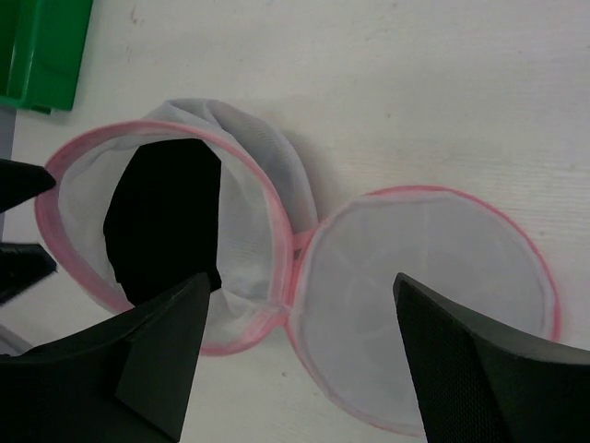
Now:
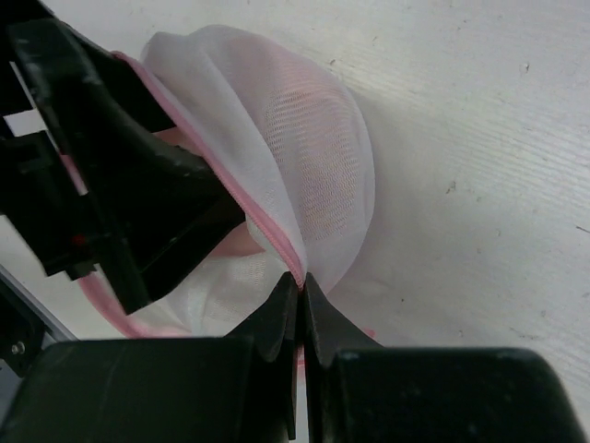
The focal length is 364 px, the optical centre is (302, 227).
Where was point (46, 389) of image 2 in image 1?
on the gripper
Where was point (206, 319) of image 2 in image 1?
[214, 324]
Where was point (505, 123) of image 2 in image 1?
[387, 150]
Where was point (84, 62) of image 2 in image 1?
moved
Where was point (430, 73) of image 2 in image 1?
[335, 134]
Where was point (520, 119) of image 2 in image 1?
[395, 145]
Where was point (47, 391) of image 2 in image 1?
on the gripper
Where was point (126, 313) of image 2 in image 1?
on the gripper
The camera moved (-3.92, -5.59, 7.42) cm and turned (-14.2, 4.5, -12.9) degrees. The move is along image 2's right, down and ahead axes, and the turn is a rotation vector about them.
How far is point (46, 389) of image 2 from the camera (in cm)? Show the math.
Same point in image 1: it moves with the camera, so can't triangulate
Depth ≈ 3.2 cm
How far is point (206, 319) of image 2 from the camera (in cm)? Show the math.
Same point in image 1: (214, 324)
Lens distortion: small
With the camera's turn undone = (214, 324) rotated by (14.2, -4.5, 12.9) degrees = (177, 208)
Disparity in y = 208 − 319 = -111 px
Pixels from centre = 208 − 227 = -19 px
Depth = (focal length × move down − pixels from centre × move ahead) / disparity = (364 × (-5.59) − (-19) × 7.42) / (-111) = (-2034.76 − (-140.98)) / (-111) = -1893.78 / (-111) = 17.1 cm
